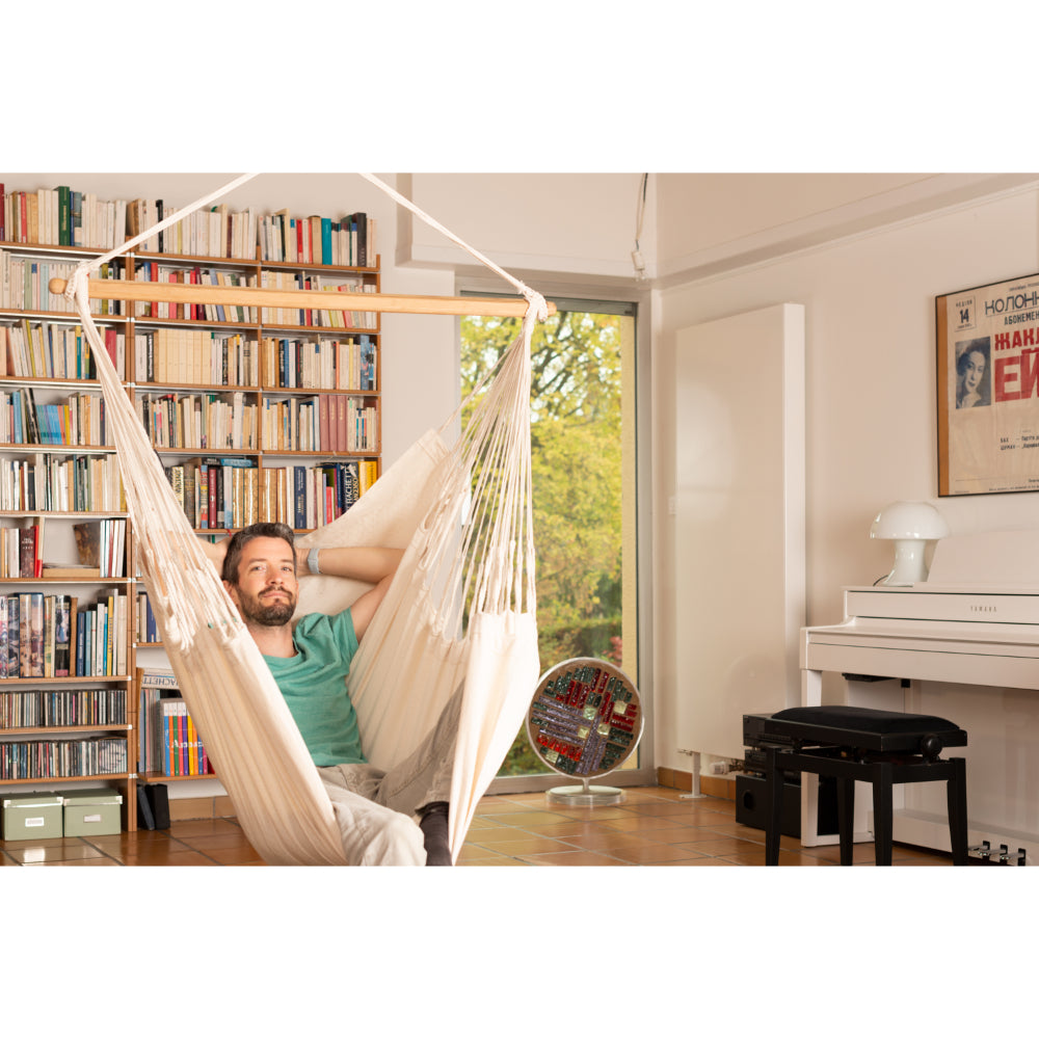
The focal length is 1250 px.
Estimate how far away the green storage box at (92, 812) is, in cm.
433.2
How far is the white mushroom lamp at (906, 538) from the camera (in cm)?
394.1
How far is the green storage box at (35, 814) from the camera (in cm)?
423.8
